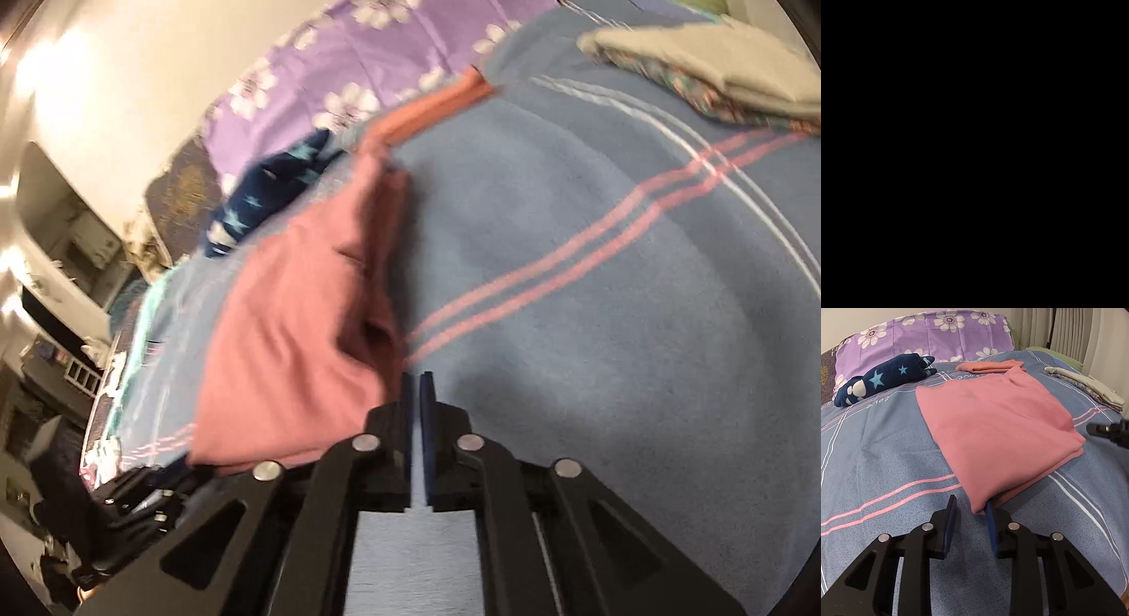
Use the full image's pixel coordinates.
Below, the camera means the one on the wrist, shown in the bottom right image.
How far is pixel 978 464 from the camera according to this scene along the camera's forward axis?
0.13m

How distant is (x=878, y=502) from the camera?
121 millimetres

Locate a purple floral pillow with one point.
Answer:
(925, 339)

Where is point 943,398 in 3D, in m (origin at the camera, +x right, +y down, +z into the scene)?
(-0.048, -0.098, 0.209)

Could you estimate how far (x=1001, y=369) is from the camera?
0.38 m

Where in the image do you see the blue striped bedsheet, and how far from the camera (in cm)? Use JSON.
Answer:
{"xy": [866, 474], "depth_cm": 14.3}

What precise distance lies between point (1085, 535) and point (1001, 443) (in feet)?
0.44

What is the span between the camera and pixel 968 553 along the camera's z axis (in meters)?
0.10

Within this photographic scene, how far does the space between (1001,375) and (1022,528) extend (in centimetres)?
33.6

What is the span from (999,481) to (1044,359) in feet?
2.99

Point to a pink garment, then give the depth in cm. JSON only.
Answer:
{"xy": [994, 422], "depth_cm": 16.8}

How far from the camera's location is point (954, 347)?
2.665ft

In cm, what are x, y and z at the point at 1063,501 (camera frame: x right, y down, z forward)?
(9.2, 4.0, 12.9)

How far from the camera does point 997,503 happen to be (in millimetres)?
126

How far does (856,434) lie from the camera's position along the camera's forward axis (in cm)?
20.0

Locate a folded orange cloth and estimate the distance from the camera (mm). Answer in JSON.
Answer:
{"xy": [989, 367], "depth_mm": 373}

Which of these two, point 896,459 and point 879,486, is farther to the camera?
point 896,459

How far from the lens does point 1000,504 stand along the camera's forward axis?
0.418 ft

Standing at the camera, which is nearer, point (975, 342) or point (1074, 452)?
point (1074, 452)

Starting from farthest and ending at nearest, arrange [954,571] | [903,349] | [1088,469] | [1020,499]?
1. [903,349]
2. [1088,469]
3. [1020,499]
4. [954,571]

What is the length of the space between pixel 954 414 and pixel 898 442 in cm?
8.6
